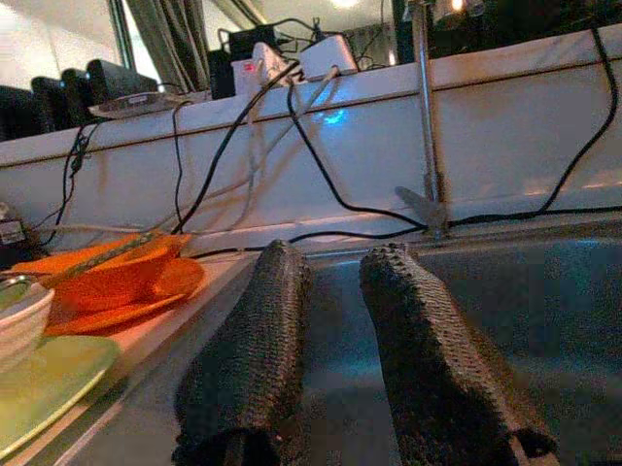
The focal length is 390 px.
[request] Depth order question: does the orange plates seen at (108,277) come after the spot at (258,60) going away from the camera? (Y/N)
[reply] N
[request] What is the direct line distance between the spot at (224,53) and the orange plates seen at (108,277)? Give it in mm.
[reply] 399 mm
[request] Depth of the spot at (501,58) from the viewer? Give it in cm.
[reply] 46.2 cm
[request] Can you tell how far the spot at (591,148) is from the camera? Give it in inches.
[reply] 18.9 in
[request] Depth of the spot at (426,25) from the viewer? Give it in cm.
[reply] 44.4 cm
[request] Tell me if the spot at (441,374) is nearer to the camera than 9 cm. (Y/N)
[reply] Y
